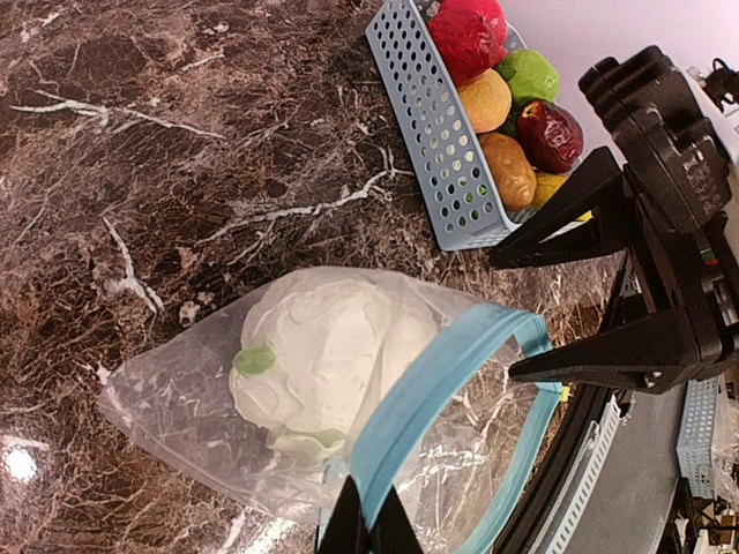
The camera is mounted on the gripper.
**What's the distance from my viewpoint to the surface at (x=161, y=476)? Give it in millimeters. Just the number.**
193

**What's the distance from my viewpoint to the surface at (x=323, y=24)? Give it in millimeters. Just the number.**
360

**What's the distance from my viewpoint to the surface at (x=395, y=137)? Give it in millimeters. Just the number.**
363

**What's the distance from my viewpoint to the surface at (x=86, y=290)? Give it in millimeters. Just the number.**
199

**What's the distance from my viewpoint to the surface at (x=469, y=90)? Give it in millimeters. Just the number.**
352

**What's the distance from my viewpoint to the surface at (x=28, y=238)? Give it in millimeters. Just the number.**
184

